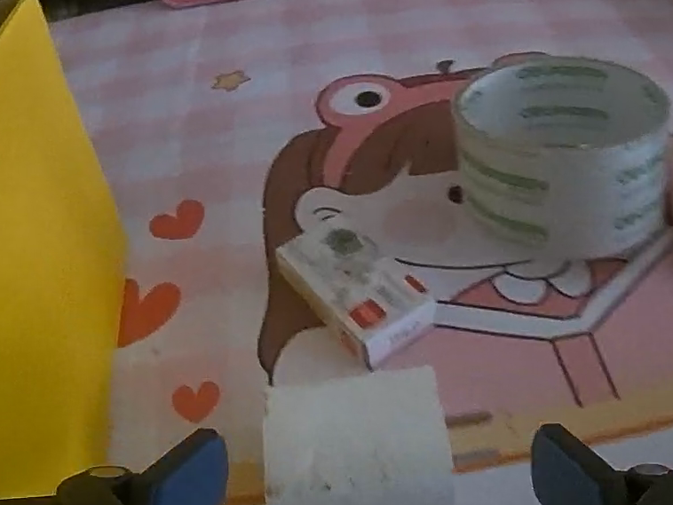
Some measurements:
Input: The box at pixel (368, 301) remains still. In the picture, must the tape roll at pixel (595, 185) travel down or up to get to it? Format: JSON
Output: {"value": "down"}
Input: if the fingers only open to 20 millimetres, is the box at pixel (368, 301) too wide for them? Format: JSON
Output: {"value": true}
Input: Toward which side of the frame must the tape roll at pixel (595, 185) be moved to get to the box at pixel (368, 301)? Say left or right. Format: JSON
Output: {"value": "left"}
